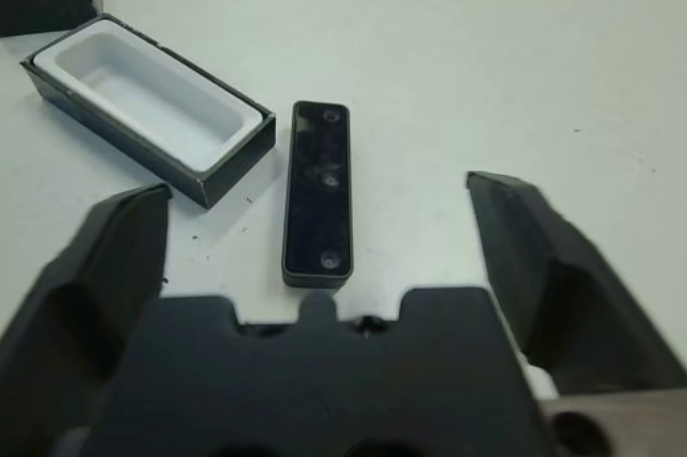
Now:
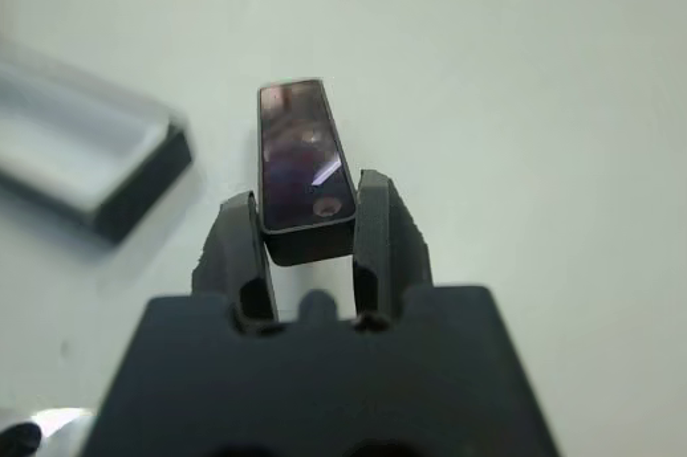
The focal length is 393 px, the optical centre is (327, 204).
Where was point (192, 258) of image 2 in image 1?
[267, 231]
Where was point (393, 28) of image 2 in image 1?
[460, 47]
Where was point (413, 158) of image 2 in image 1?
[462, 175]
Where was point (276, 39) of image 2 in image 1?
[353, 41]
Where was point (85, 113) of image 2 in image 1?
[190, 89]
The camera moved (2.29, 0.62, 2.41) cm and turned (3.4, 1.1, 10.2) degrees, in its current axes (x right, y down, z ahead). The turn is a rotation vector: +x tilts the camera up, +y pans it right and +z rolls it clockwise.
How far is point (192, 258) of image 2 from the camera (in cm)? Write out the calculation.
Same point in image 1: (267, 231)
Lens distortion: small
Without the rotation = (267, 231) rotated by (-3.4, -1.1, -10.2) degrees = (267, 266)
Shift in x = 267 - 192 = 75 px
Pixels from centre = 267 - 327 = -60 px
Depth = (focal length × move right - pixels from centre × move ahead) / shift = (393 × 2.29 - (-60) × 2.41) / 75 = (899.97 - (-144.6)) / 75 = 1044.57 / 75 = 13.9 cm
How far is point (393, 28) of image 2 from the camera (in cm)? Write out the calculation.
Same point in image 1: (460, 47)
Lens distortion: small
Without the rotation = (460, 47) rotated by (-3.4, -1.1, -10.2) degrees = (422, 55)
Shift in x = 422 - 393 = 29 px
Pixels from centre = 422 - 327 = 95 px
Depth = (focal length × move right - pixels from centre × move ahead) / shift = (393 × 2.29 - 95 × 2.41) / 29 = (899.97 - 228.95) / 29 = 671.02 / 29 = 23.1 cm
